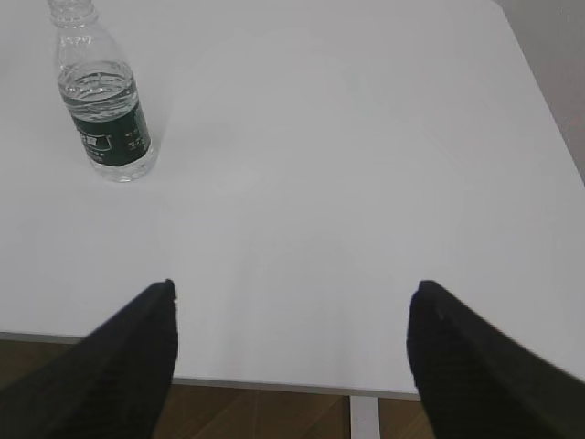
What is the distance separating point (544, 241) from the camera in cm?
41.7

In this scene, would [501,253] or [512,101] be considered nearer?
[501,253]

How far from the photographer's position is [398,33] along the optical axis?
62.2cm

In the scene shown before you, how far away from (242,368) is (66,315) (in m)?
0.145

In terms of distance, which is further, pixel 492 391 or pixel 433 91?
pixel 433 91

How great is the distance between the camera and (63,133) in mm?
469

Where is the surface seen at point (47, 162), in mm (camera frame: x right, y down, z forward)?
(-244, -40, 445)

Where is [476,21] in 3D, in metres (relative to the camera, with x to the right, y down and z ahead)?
(0.263, -0.262, 0.652)

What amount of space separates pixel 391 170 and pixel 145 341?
397 mm

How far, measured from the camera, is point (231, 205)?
42.6 cm

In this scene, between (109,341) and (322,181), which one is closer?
(109,341)

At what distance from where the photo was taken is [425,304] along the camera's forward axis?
0.105 meters

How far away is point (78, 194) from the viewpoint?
424mm

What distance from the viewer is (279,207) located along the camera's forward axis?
427mm

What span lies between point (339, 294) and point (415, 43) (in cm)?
39.7

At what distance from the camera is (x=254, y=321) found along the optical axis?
1.167 ft

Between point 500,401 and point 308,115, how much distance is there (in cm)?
45.6
